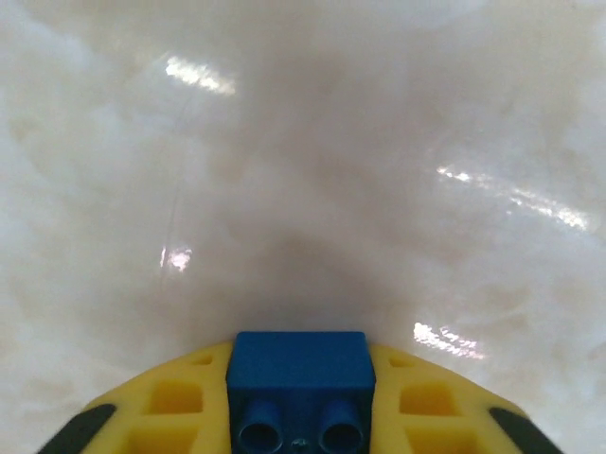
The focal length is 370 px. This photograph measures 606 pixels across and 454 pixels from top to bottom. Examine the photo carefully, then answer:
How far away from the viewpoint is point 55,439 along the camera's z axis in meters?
0.06

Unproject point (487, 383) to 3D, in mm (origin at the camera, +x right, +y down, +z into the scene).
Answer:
(49, 40, 96)

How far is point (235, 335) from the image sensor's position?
0.302 ft

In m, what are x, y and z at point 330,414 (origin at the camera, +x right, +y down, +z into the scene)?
(0.006, 0.034, 0.069)

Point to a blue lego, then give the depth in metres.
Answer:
(301, 371), 0.076 metres

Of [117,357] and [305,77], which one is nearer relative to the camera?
[305,77]

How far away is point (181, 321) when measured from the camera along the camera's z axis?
0.298 ft

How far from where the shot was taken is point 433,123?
7.5 centimetres

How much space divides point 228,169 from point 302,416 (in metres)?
0.05

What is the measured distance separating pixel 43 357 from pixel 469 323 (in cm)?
10.8

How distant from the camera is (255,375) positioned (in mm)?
74

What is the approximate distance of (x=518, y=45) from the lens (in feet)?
0.23

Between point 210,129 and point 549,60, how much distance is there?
0.07 m

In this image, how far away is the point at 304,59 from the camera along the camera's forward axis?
72 mm

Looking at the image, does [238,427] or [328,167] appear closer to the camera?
[238,427]

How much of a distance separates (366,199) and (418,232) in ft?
0.05

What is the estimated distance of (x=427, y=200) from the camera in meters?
0.08
